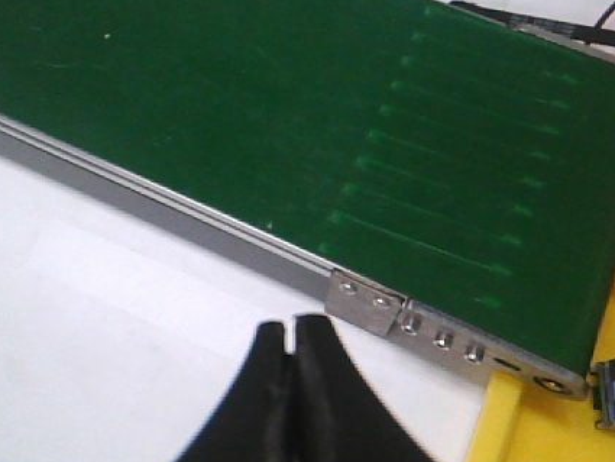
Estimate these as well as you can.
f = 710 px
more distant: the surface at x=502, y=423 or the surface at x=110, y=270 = The surface at x=110, y=270
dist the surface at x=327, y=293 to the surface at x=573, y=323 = 106 millimeters
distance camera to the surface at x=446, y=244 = 309 millimeters
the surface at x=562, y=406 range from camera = 353 millimeters
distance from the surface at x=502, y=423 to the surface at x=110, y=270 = 209 millimeters
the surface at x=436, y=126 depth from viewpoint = 328 millimeters
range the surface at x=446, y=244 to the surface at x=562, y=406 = 110 millimeters
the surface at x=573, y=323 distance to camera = 298 millimeters
